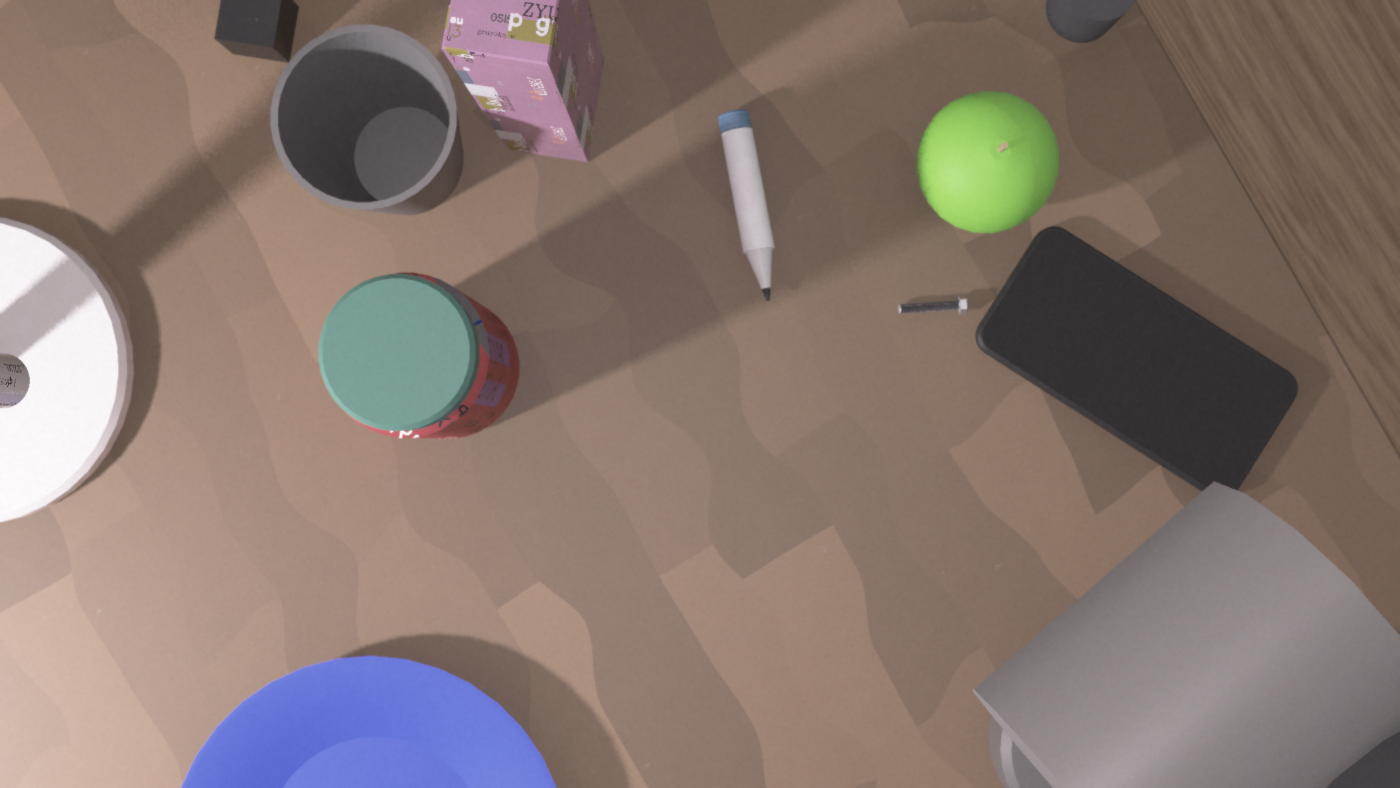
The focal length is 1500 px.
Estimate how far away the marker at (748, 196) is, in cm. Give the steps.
Actual size ≈ 8.9 cm
Edges: (732, 110), (768, 300)
Size in the image = √((768 − 732)² + (300 − 110)²) = 193 px
Distance from the camera = focal length × actual size ÷ size in the image = 1500 × 8.9 ÷ 193 = 69.2 cm
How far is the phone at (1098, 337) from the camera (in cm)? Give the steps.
Actual size ≈ 14.2 cm
Edges: (1007, 279), (1266, 444)
Size in the image = √((1266 − 1007)² + (444 − 279)²) = 307 px
Distance from the camera = focal length × actual size ÷ size in the image = 1500 × 14.2 ÷ 307 = 69.4 cm
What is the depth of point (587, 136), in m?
0.688
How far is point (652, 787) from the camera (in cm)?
69.7
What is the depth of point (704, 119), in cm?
70.8
